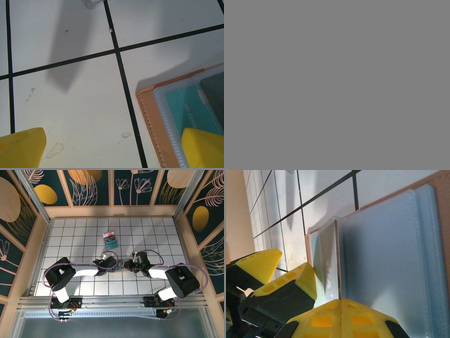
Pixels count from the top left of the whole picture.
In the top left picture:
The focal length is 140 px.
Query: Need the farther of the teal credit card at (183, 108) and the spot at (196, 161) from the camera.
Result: the teal credit card at (183, 108)
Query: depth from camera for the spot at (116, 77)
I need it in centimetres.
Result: ~11.6 centimetres
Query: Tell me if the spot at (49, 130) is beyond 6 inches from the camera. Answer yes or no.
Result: no
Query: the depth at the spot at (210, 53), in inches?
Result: ~4.5 inches
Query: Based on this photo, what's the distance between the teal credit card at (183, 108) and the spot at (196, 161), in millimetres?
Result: ~35 millimetres
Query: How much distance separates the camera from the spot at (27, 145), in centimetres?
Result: ~7.6 centimetres
